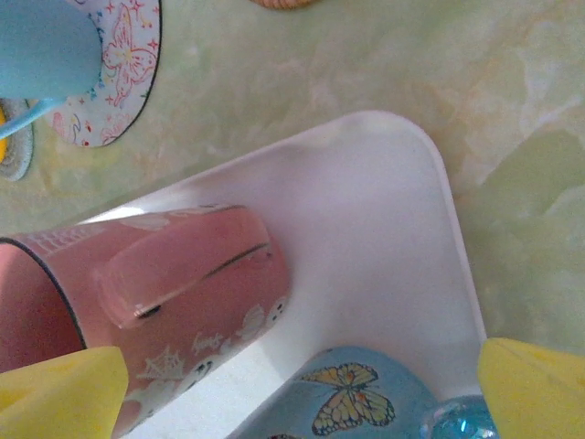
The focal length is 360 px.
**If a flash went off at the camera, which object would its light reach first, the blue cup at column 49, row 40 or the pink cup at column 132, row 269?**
The pink cup

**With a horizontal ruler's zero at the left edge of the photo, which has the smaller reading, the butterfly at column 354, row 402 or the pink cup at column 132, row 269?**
The pink cup

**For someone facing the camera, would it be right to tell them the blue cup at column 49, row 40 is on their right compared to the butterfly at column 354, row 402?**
Yes

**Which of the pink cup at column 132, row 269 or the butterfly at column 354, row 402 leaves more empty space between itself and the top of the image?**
The butterfly

